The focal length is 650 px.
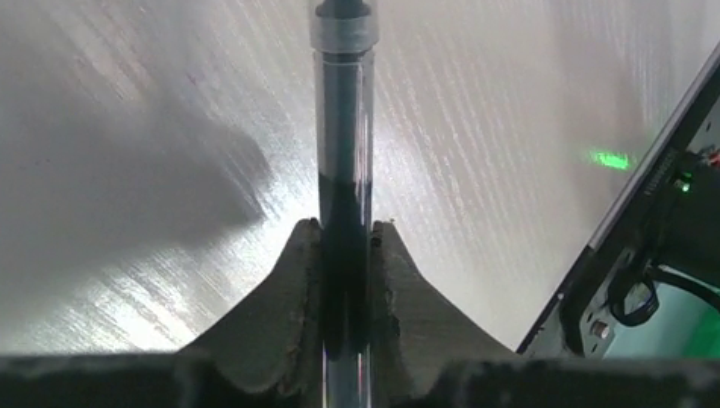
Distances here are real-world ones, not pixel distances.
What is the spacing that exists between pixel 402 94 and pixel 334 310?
0.090 m

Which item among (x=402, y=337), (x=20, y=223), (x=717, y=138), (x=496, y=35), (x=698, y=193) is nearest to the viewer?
(x=402, y=337)

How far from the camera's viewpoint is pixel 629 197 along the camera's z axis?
0.348m

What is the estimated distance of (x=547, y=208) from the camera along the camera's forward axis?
27.6cm

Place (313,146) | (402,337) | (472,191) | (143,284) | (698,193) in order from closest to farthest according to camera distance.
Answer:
1. (402,337)
2. (143,284)
3. (313,146)
4. (472,191)
5. (698,193)

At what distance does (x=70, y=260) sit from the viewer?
11.8 centimetres

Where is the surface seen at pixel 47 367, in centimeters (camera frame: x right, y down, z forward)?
(-1.6, 0.9, 3.5)

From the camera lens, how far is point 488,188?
22.8 centimetres

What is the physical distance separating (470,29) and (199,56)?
0.090 metres

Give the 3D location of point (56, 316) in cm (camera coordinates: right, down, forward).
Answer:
(-5.6, 2.1, 12.1)

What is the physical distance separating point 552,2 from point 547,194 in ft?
0.286

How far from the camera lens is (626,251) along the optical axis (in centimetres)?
34.4

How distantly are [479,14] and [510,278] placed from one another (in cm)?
12.8

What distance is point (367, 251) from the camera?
4.82 inches

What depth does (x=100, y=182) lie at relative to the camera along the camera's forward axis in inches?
4.58

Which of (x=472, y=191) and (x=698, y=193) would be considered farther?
(x=698, y=193)

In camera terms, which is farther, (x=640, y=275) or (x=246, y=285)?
(x=640, y=275)

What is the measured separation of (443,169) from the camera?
0.201 metres

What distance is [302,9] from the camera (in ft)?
0.439

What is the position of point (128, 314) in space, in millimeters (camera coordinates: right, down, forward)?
(-47, 22, 133)

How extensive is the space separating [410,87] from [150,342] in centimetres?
8.9

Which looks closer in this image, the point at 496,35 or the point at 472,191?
the point at 496,35

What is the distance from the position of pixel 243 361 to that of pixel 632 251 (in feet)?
1.051
